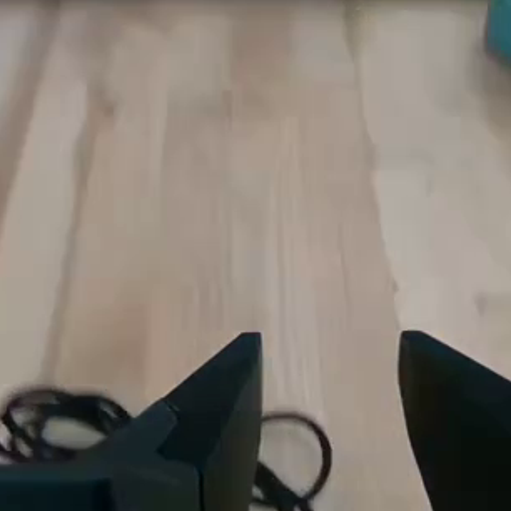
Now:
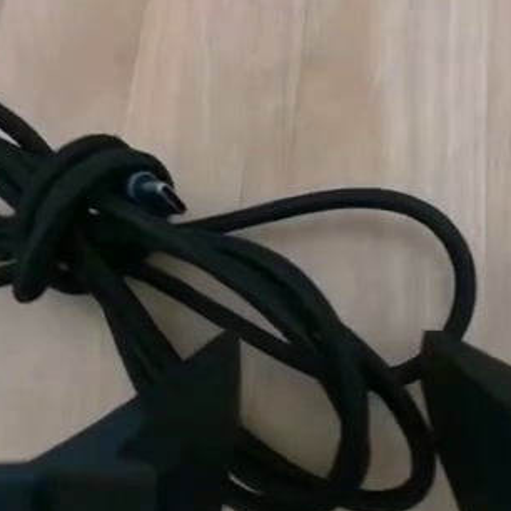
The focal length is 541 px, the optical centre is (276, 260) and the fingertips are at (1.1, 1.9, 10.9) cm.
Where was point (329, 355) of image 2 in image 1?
[280, 505]
